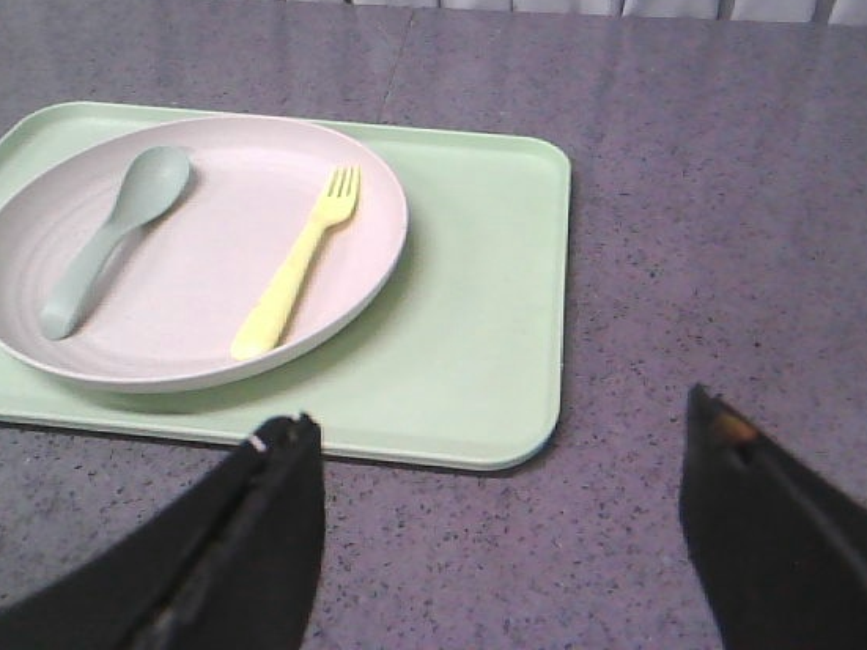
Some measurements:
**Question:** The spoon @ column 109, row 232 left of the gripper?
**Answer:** Yes.

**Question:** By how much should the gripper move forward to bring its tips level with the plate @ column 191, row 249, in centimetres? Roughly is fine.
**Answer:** Roughly 33cm.

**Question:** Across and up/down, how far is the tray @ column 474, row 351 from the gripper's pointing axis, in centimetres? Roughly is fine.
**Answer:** The gripper should go 1cm left and 11cm down.

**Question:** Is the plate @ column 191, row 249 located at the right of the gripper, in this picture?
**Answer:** No.

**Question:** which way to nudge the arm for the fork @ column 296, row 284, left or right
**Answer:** The answer is left.

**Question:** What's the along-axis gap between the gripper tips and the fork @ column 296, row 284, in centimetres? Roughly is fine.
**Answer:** That'd be 29cm.

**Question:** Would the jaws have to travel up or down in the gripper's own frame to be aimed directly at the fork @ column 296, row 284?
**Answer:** It's down.

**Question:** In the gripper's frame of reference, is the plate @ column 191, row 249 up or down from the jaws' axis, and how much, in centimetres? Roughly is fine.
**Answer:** It's 9cm down.

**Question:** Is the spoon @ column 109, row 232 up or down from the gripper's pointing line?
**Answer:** It's down in the gripper's frame.

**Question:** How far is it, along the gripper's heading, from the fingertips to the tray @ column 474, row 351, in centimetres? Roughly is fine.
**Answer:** Around 25cm forward.

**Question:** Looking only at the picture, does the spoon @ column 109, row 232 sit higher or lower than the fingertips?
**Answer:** The spoon @ column 109, row 232 is higher in the picture.

